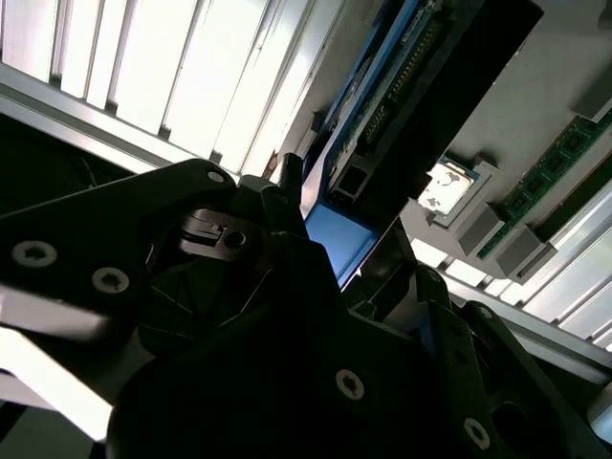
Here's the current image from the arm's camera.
What's the as-the-crow-flies distance from the spot at x=93, y=67 to the disk near x=416, y=91? In centimetres, please. 24.0 cm
If you measured from the camera, would the spot at x=72, y=117 or the spot at x=93, y=174 be closer? the spot at x=72, y=117
How much distance separates the camera from the spot at x=112, y=26? In centimetres, please. 23.7 cm
Which of these two is further from the camera: the disk near x=416, y=91, the spot at x=130, y=63? the spot at x=130, y=63
Estimate the distance from the camera to the spot at x=93, y=67. In centimetres, please. 25.1 cm
